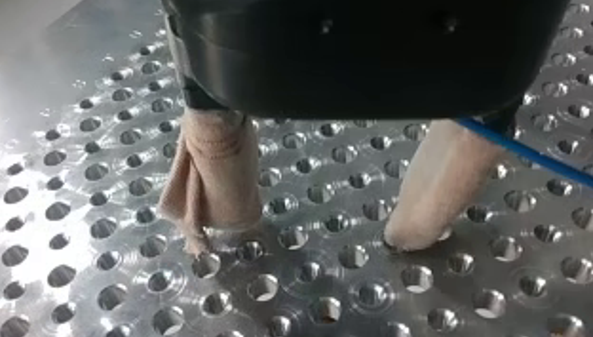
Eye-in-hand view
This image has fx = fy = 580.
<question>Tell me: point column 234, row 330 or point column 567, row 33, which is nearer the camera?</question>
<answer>point column 234, row 330</answer>
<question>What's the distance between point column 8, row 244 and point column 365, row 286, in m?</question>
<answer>0.118</answer>
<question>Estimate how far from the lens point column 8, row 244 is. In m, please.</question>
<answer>0.192</answer>
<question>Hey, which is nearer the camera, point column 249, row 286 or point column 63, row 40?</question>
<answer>point column 249, row 286</answer>
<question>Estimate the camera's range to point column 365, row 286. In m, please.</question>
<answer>0.167</answer>
